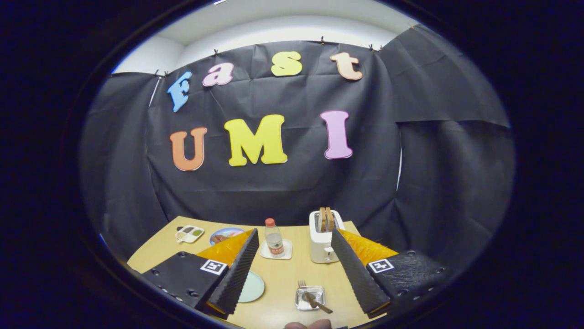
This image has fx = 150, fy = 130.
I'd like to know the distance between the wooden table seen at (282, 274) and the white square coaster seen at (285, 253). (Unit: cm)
roughly 12.8 centimeters
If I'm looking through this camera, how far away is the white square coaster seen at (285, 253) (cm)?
roughly 51.0 centimeters
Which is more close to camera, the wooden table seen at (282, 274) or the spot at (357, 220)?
the wooden table seen at (282, 274)
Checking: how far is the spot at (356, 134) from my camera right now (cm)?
roughly 76.2 centimeters
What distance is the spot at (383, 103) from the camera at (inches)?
roughly 27.1 inches
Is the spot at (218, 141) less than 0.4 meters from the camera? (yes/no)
no
